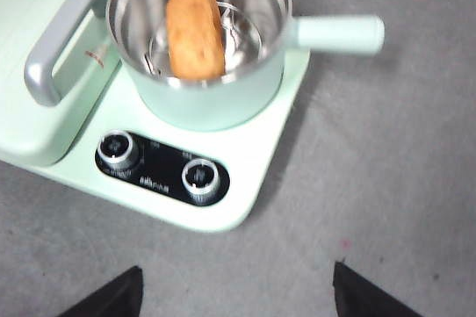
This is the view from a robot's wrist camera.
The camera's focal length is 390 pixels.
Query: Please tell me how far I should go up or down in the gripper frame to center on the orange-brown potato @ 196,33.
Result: Up 0.069 m.
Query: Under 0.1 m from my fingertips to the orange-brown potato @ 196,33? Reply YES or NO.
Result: NO.
